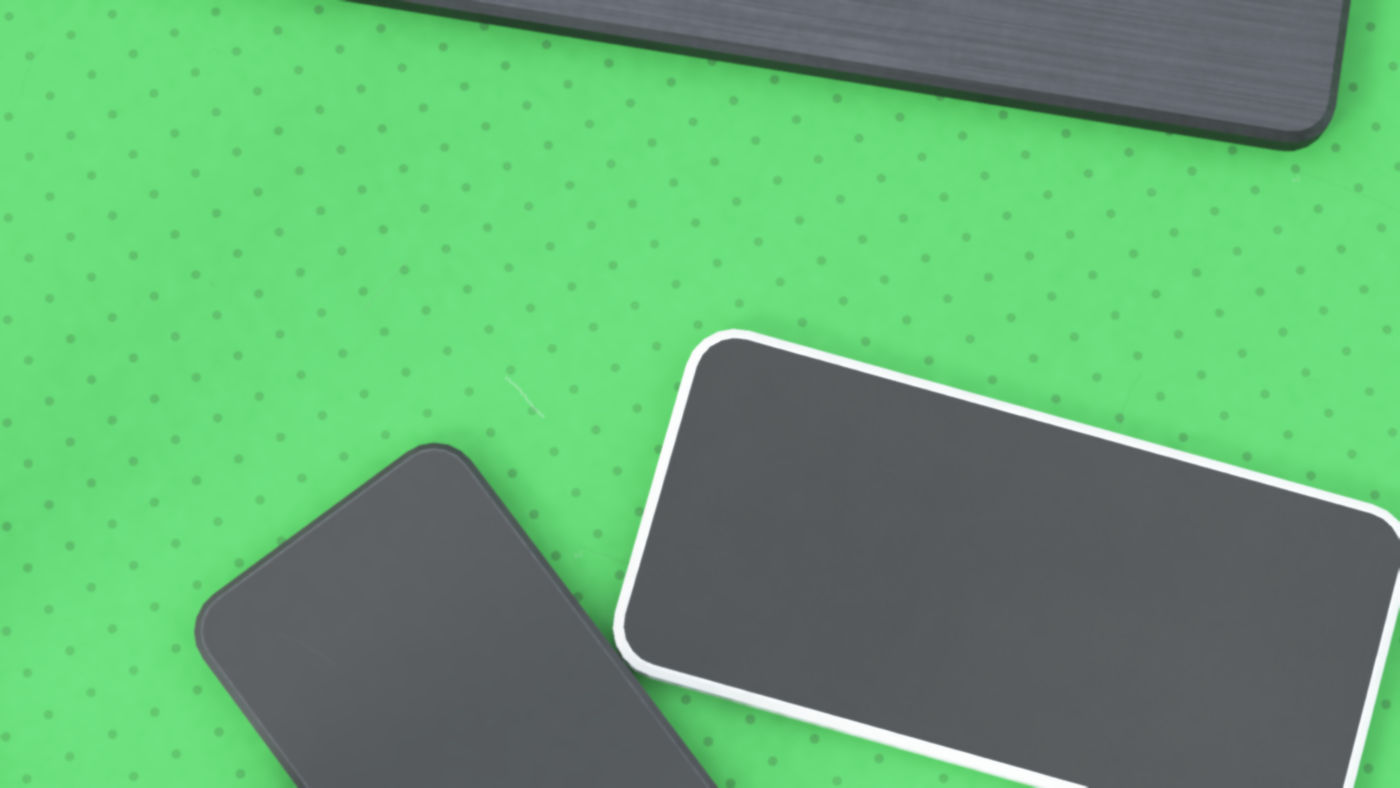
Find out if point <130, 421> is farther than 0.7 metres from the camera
yes
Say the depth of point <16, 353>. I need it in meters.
0.916
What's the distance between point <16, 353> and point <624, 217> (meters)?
0.131
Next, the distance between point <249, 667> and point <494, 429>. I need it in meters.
0.072
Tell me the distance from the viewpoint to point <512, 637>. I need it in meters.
0.898
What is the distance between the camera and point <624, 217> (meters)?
0.922
